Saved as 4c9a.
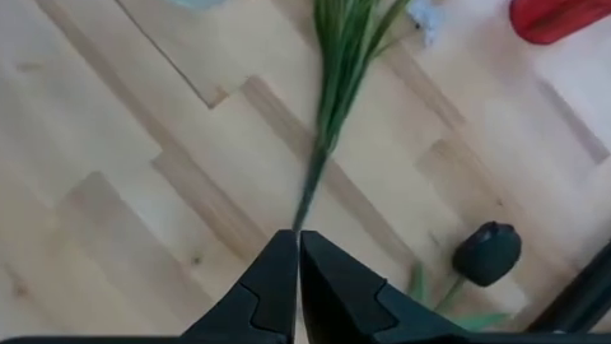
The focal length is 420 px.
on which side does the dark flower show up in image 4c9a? right
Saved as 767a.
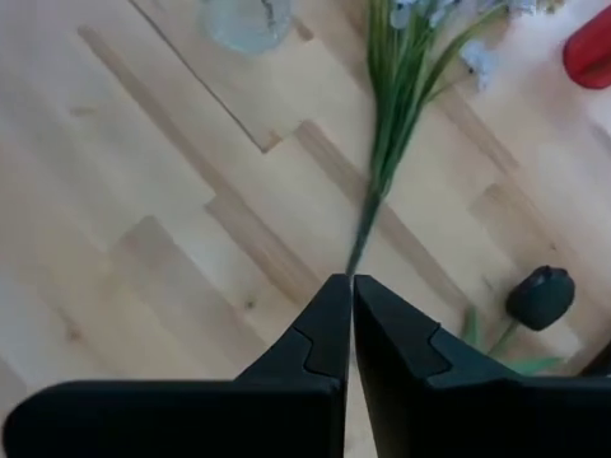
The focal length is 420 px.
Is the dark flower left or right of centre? right
